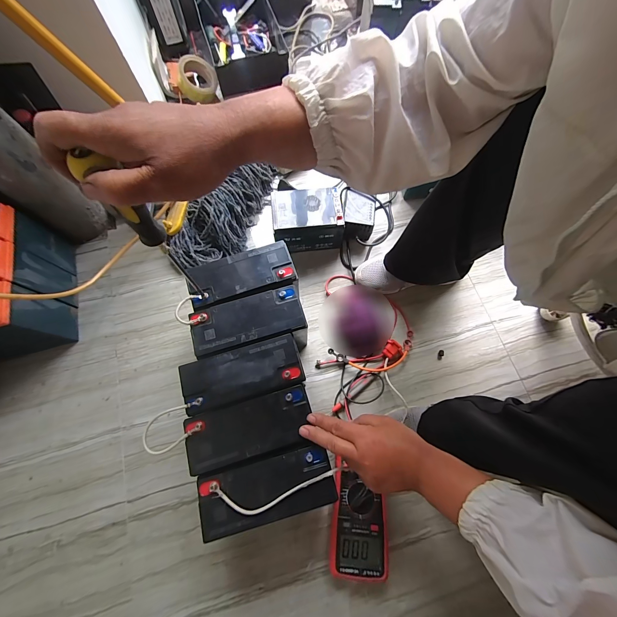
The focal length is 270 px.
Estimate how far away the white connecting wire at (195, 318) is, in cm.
42.6
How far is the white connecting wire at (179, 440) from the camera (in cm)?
37.7
